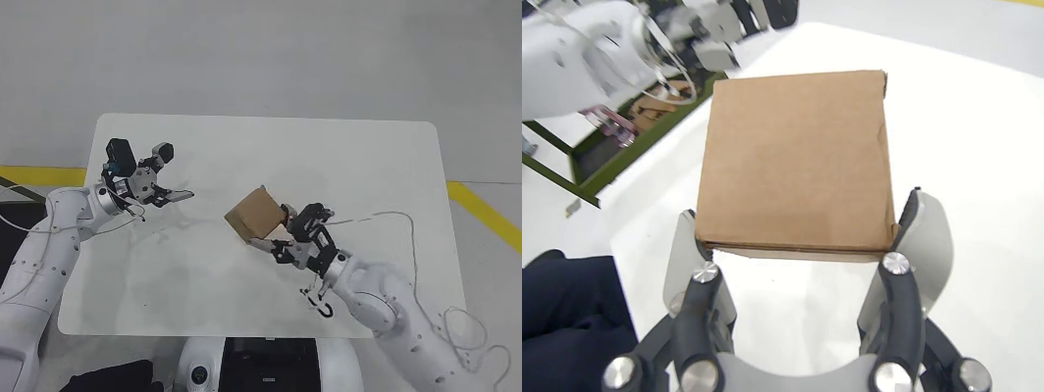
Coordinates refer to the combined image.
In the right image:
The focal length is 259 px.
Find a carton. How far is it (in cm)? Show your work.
Position in the image: (795, 161)
Edge pixels: (702, 166), (890, 166)
Span in the image = 890 - 702 = 188 px
Actual span ≈ 7.7 cm
Distance = focal length × actual span / span in the image = 259 × 7.7 / 188 = 10.6 cm
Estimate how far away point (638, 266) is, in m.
0.38
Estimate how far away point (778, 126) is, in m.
0.11
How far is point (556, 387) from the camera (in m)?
0.40
